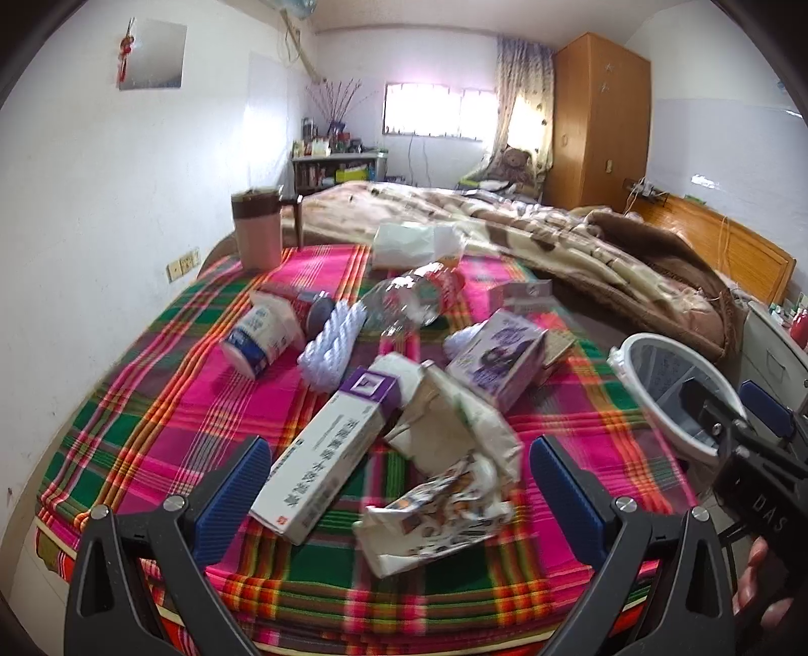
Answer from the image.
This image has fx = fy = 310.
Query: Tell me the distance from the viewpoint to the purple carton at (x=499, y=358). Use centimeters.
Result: The purple carton at (x=499, y=358) lies at roughly 22.5 cm from the camera.
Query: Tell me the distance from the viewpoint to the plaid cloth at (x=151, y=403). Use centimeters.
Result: The plaid cloth at (x=151, y=403) lies at roughly 21.6 cm from the camera.
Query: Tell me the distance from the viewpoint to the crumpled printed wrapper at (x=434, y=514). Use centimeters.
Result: The crumpled printed wrapper at (x=434, y=514) lies at roughly 14.7 cm from the camera.
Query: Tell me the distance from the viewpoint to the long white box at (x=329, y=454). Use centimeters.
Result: The long white box at (x=329, y=454) lies at roughly 17.1 cm from the camera.
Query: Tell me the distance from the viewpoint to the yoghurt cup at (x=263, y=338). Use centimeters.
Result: The yoghurt cup at (x=263, y=338) lies at roughly 24.7 cm from the camera.
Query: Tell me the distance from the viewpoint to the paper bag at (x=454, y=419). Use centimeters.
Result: The paper bag at (x=454, y=419) lies at roughly 17.5 cm from the camera.
